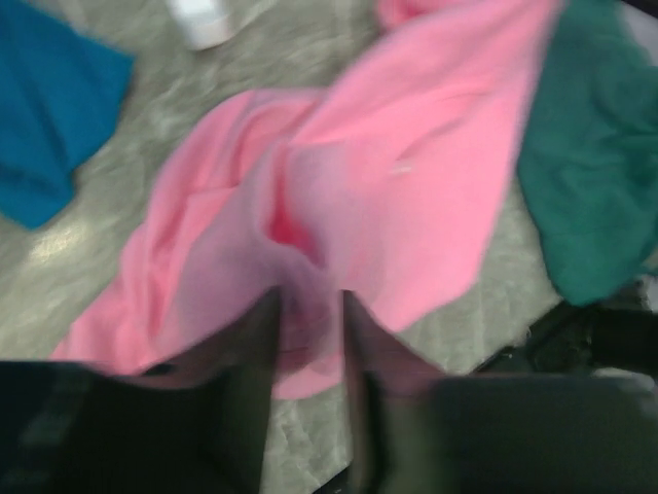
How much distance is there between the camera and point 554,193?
0.40 metres

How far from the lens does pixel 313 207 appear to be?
215 millimetres

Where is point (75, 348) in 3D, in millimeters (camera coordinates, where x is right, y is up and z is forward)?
(-138, -54, 218)

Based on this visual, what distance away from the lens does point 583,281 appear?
40.6 cm

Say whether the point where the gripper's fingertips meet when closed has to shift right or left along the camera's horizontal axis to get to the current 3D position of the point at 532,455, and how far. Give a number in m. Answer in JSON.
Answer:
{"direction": "right", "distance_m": 0.021}

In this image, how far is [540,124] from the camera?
0.38 m

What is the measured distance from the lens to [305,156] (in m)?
0.23

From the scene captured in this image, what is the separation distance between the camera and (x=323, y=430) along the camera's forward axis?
308mm

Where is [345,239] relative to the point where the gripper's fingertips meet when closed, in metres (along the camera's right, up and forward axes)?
(0.016, 0.023, 0.070)

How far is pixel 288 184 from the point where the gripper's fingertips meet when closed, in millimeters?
91

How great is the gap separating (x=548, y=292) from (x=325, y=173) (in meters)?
0.31

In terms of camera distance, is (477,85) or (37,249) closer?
(37,249)

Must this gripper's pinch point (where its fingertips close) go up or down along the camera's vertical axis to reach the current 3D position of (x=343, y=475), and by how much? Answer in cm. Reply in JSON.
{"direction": "down", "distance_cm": 16.1}

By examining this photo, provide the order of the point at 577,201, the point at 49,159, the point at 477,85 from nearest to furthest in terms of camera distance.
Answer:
the point at 49,159, the point at 477,85, the point at 577,201

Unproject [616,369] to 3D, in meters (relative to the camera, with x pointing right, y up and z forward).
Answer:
(0.297, -0.124, 0.409)

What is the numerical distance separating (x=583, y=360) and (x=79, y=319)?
0.46 meters

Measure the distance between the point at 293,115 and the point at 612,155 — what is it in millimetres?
369

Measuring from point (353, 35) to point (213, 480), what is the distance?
13.59 inches

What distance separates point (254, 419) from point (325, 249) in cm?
11.9

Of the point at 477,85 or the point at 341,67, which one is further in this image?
the point at 341,67

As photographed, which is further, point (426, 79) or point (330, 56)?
point (330, 56)

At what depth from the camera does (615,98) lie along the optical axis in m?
0.42

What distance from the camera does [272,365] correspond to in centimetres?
12.2

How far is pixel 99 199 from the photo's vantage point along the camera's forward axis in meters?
0.25

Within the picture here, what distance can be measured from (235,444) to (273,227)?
0.14 metres

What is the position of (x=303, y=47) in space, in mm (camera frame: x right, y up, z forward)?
(-19, 159, 315)

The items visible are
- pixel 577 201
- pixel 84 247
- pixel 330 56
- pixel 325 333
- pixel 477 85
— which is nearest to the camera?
pixel 325 333
